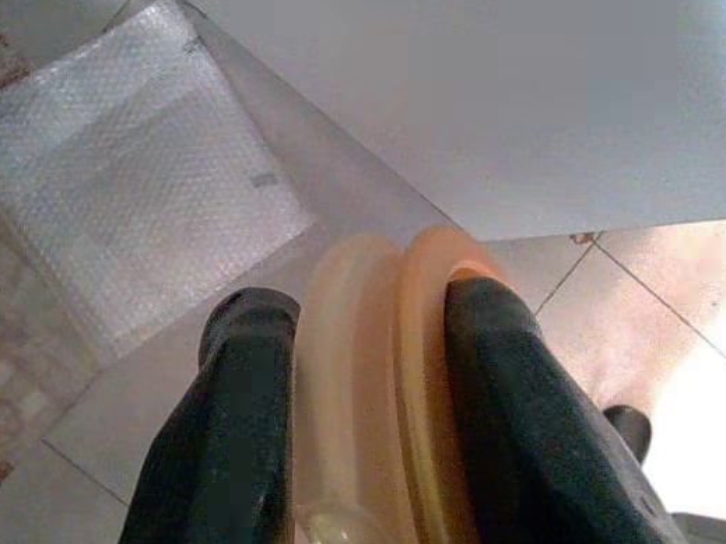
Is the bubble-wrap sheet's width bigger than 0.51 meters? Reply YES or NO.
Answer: NO.
